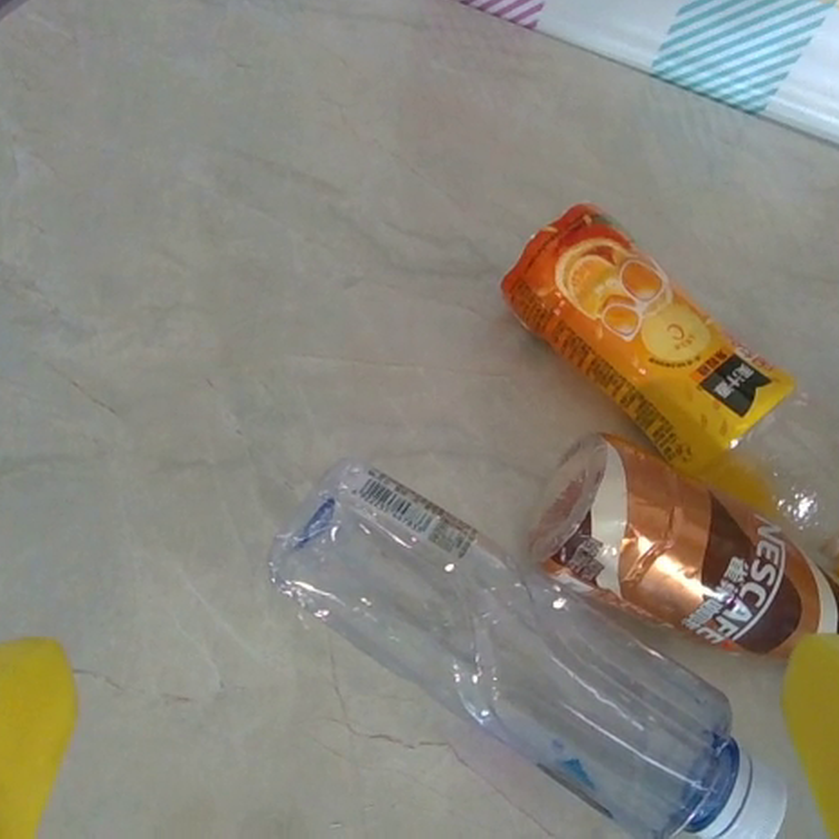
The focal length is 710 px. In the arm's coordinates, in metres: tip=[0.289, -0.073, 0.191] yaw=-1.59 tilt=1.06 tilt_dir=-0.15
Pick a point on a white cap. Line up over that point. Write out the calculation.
White cap: pixel (751, 812)
Going straight down, the gripper lands at: (306, 801)
Error right in the picture ≈ 0.133 m
Error up in the picture ≈ -0.005 m
Picture right, in the arm's axes = (cos(yaw), sin(yaw)) = (cos(-1.59), sin(-1.59)) = (-0.019, -1.000)
Picture up, in the arm's axes = (-sin(yaw), cos(yaw)) = (1.000, -0.019)
Move = error right × picture right + error up × picture up = 0.133 × (-0.019, -1.000) + (-0.005) × (1.000, -0.019) = (-0.008, -0.133) m
Target = tip + move = (0.289, -0.073) + (-0.008, -0.133) = (0.281, -0.206) m
Length of the move = √((-0.008)² + (-0.133)²) = 0.133 m
Lined up before the move (within 0.02 m)? 0.133 ≥ 0.02, so no
